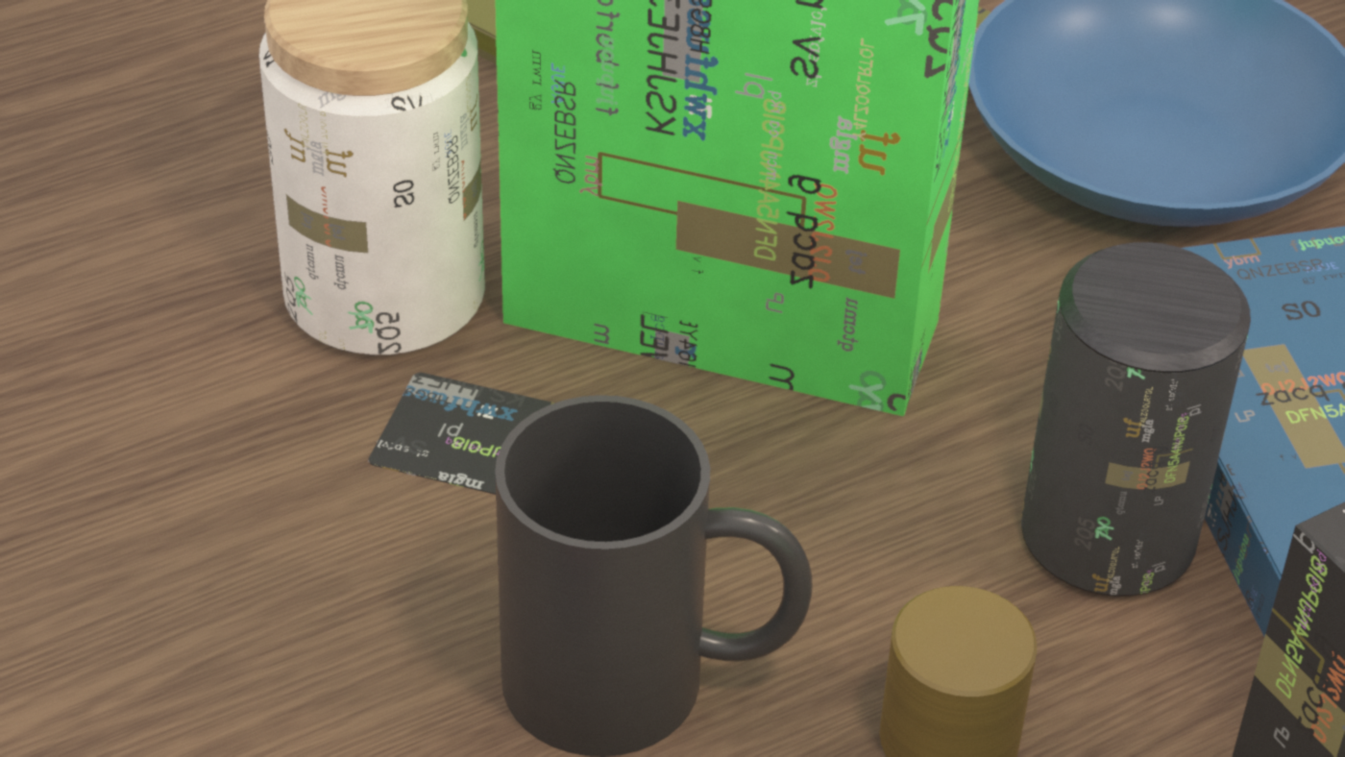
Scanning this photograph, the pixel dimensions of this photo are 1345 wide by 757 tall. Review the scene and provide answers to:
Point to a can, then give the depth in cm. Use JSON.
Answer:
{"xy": [1133, 417], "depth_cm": 90.6}

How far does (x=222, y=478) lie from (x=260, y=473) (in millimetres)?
15

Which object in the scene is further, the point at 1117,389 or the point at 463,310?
the point at 463,310

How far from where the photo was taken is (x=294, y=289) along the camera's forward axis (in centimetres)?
104.8

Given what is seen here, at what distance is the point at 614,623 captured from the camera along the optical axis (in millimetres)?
866

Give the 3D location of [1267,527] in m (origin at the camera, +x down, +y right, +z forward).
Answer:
(0.054, 0.216, 0.957)

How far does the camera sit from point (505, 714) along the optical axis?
92.6cm

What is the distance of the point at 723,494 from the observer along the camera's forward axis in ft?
3.30

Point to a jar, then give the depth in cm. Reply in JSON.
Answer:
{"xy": [375, 168], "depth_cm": 98.5}

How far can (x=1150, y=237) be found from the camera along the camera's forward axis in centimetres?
112.3

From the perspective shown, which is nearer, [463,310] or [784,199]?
[784,199]

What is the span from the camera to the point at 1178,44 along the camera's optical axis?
1.20m

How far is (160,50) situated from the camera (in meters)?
1.20

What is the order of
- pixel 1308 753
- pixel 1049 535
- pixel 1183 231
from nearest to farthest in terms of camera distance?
pixel 1308 753
pixel 1049 535
pixel 1183 231

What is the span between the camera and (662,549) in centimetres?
85.0

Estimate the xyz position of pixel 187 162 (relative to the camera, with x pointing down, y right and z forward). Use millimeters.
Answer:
(-93, -210, 1143)

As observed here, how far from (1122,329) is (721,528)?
15.5 centimetres

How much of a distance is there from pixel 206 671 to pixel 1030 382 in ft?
1.14

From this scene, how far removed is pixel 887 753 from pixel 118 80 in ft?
1.63
